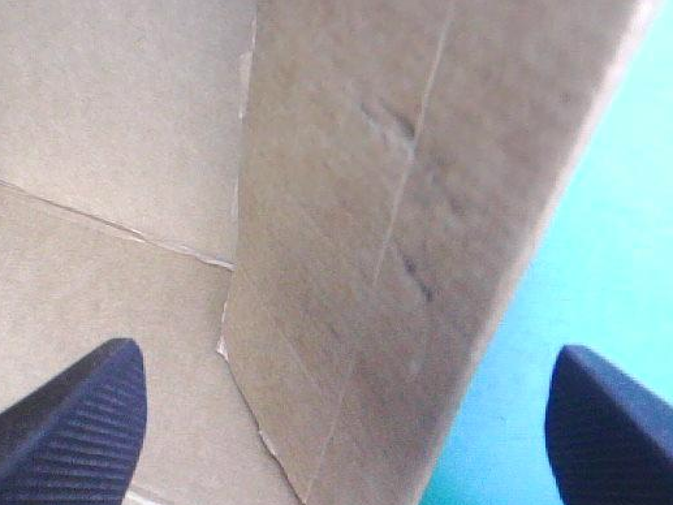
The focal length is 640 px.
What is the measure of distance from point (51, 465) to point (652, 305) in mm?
230

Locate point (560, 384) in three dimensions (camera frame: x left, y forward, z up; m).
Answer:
(-0.040, 0.117, -0.023)

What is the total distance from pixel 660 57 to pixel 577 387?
0.187m

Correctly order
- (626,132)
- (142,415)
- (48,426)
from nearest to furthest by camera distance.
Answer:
1. (48,426)
2. (142,415)
3. (626,132)

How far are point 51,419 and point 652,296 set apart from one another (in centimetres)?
22.9

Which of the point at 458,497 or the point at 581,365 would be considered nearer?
the point at 581,365

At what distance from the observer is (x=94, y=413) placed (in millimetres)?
101

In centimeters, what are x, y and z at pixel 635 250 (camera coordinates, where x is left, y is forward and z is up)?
(-11.7, 25.2, 0.1)

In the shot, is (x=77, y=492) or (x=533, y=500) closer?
(x=77, y=492)

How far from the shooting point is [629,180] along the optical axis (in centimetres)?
25.0

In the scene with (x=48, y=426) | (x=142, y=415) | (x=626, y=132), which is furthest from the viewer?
(x=626, y=132)

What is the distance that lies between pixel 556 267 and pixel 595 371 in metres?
0.156

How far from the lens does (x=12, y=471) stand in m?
0.078

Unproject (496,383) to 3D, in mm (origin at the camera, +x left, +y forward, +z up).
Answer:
(-64, 263, -53)

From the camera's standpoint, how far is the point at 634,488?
3.64 inches

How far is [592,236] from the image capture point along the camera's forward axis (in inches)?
9.99

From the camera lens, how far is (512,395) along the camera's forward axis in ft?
0.860

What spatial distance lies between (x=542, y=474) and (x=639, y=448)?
0.614ft

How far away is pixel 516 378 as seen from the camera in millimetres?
261

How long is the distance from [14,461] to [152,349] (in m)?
0.188

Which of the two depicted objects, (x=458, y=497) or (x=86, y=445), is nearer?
(x=86, y=445)

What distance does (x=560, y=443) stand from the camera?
117mm

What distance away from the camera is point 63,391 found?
0.319 feet
